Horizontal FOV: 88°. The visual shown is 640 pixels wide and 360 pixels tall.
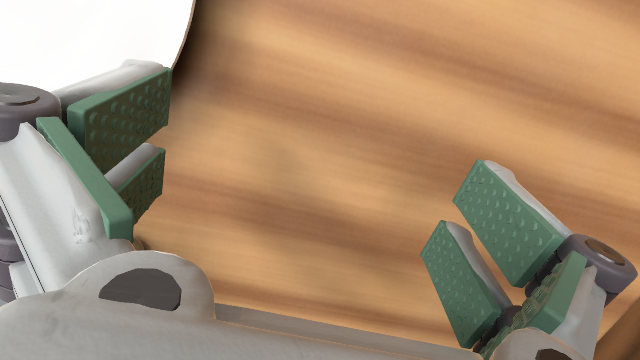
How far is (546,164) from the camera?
0.569 ft

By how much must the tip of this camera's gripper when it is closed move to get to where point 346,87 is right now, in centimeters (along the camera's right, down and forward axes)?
(1.4, -4.1, 2.4)

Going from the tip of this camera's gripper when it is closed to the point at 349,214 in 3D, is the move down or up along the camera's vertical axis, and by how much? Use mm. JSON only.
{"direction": "down", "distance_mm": 21}

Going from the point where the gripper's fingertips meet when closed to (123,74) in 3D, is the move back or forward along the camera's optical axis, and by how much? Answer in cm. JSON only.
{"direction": "back", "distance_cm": 4.0}

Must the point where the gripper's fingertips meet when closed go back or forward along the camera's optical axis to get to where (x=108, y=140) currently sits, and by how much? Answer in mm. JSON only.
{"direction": "back", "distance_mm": 49}

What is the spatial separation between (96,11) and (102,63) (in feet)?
0.066

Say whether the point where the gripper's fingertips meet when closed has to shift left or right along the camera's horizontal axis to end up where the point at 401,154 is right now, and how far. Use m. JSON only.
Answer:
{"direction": "right", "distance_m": 0.043}

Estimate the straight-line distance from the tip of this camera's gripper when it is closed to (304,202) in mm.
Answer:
53

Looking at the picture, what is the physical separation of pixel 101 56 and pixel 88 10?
20mm

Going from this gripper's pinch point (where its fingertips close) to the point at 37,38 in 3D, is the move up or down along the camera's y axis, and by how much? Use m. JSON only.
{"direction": "up", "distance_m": 0.057}

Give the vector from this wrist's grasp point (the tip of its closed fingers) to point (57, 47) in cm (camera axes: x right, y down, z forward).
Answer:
(-10.7, -5.3, 0.9)

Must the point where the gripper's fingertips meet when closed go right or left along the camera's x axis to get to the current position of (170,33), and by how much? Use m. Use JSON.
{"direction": "left", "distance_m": 0.055}

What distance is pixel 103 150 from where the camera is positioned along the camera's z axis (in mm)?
80

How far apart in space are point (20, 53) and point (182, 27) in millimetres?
75

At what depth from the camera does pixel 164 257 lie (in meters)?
0.042

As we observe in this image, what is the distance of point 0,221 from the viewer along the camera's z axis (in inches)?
2.93

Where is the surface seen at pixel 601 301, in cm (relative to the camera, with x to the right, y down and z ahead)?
(6.4, 2.8, 7.5)

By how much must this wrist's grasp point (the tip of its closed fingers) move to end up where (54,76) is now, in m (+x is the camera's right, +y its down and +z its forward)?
(-0.107, -0.041, 0.006)

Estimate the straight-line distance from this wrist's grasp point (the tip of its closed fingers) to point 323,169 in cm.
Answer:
4.3

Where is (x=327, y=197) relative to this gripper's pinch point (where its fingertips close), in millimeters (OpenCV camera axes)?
(6, 11, 50)
